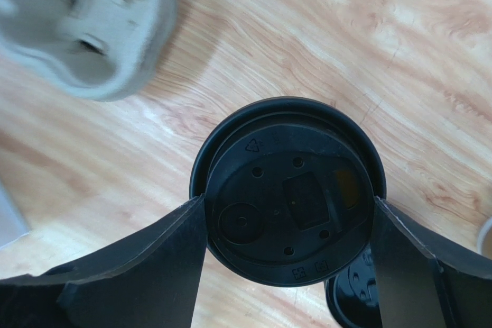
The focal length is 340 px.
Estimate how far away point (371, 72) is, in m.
0.291
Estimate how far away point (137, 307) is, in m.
0.081
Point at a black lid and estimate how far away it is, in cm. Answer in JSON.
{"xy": [288, 191], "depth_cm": 14.1}
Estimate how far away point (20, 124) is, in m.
0.296
